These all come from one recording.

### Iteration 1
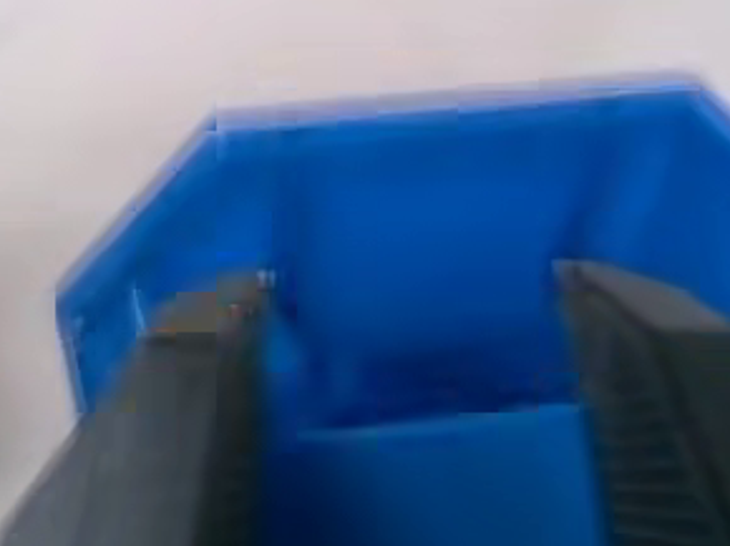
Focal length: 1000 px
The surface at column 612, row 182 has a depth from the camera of 278 mm.
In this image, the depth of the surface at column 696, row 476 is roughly 66 mm.

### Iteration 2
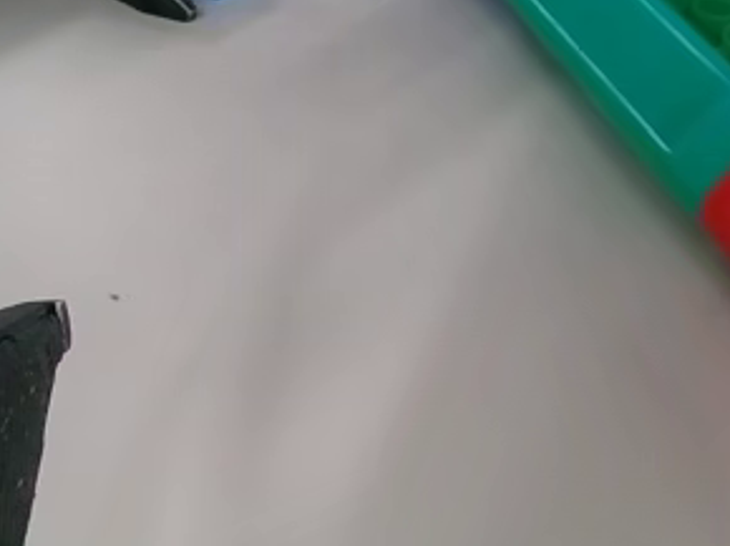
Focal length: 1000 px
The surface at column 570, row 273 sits 243 mm from the camera.
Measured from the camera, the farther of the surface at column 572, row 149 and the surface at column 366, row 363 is the surface at column 572, row 149.
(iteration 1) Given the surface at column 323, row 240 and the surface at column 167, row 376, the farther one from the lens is the surface at column 323, row 240.
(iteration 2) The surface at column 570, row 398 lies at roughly 218 mm from the camera.
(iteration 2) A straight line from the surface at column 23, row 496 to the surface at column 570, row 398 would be 150 mm long.
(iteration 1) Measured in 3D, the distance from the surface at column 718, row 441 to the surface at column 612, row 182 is 219 mm.
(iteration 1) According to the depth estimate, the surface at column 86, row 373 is 232 mm from the camera.
